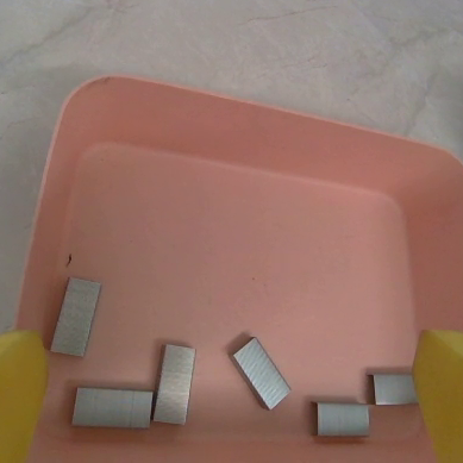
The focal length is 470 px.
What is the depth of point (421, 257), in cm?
23.0
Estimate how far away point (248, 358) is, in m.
0.186
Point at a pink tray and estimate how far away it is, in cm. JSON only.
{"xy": [244, 213], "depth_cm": 21.3}
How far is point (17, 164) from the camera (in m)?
0.189
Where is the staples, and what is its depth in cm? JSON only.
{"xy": [261, 371], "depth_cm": 18.6}
